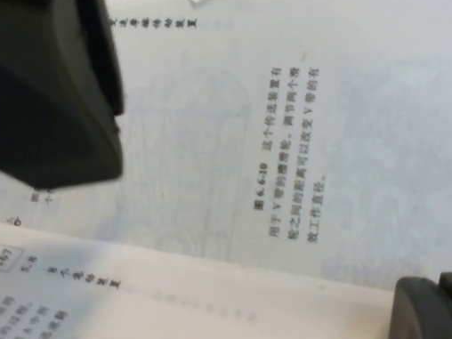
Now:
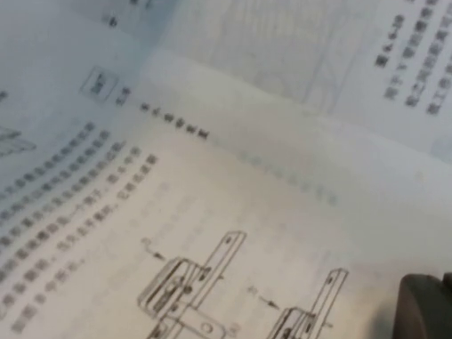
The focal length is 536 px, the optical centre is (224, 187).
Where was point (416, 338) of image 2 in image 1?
on the gripper
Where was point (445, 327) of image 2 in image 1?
on the gripper
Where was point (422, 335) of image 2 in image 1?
on the gripper
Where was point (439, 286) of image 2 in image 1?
on the gripper
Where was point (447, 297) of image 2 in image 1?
on the gripper
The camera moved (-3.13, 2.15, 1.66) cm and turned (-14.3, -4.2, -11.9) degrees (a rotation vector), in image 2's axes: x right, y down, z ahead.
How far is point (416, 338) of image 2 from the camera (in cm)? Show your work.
Match in image 1: it moves with the camera, so can't triangulate
Estimated depth: about 9.6 cm
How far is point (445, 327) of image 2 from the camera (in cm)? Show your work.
Match in image 1: it moves with the camera, so can't triangulate
Estimated depth: about 9.0 cm
